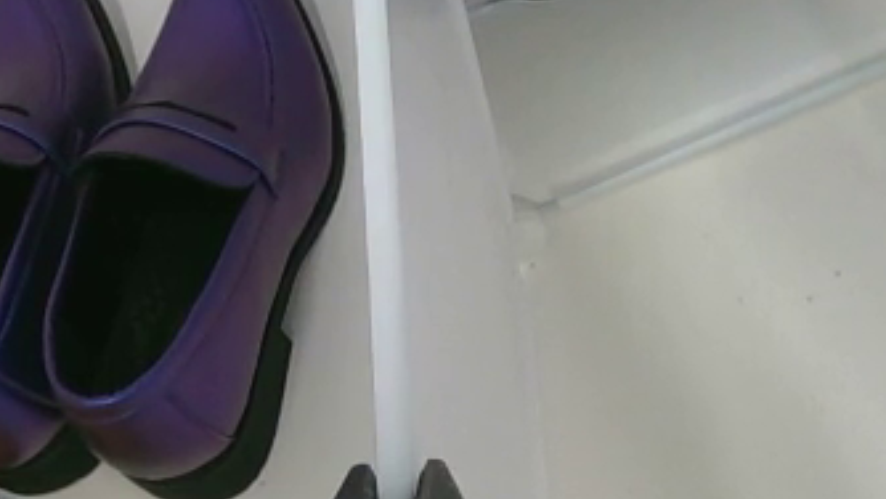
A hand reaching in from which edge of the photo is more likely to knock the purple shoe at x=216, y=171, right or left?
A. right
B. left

B

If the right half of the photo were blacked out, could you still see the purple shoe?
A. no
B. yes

B

